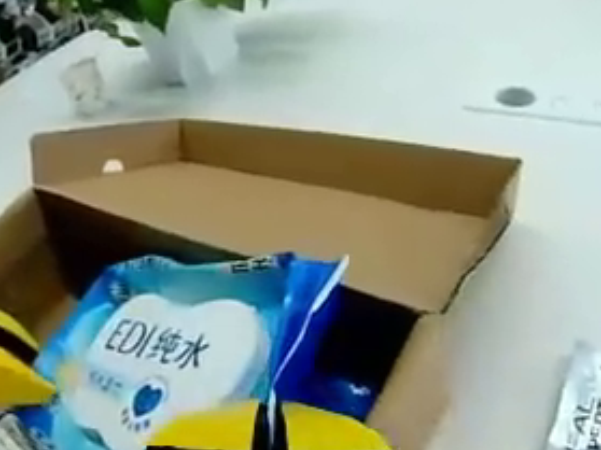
Compute the depth of the open cardboard shoe box at pixel 289,175 in camera coordinates.
1. 0.20 meters 2. 0.35 meters
=> 2. 0.35 meters
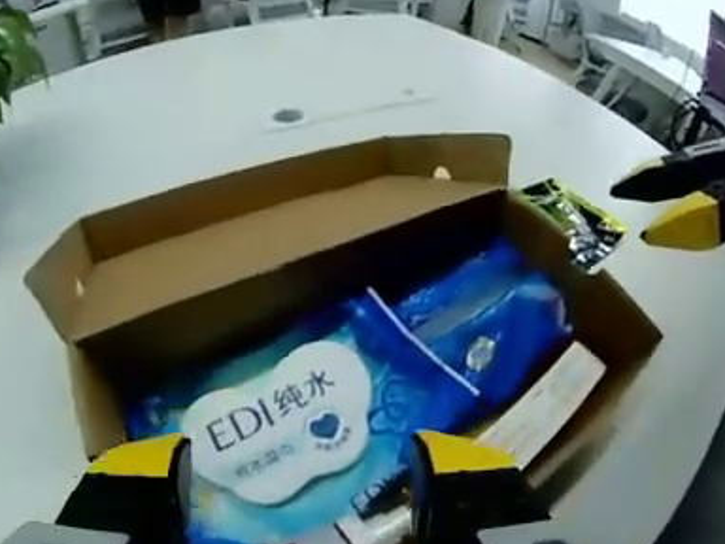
Compute the depth of the blue wipes pack at pixel 338,410 in camera coordinates.
1. 0.11 meters 2. 0.20 meters 3. 0.36 meters 4. 0.65 meters
=> 2. 0.20 meters
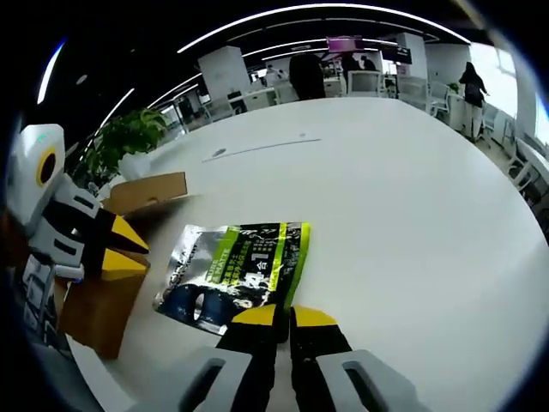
Compute the depth of point 342,199 in camera coordinates.
1. 0.20 meters 2. 0.11 meters
=> 1. 0.20 meters
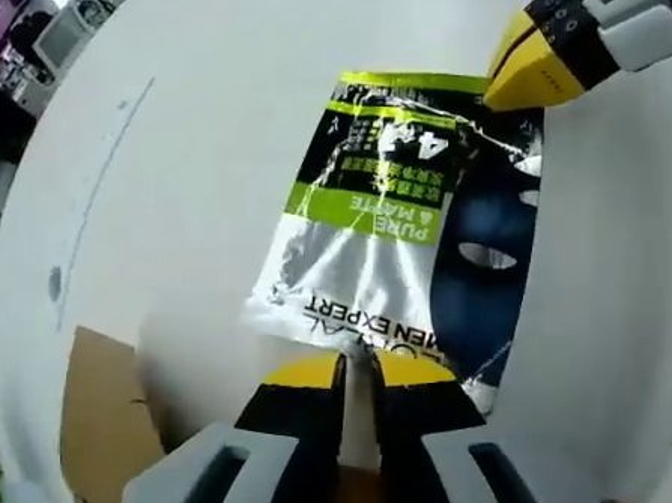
Compute the depth of the white table at pixel 214,80 in camera coordinates.
1. 0.75 meters 2. 0.41 meters 3. 0.22 meters
=> 3. 0.22 meters
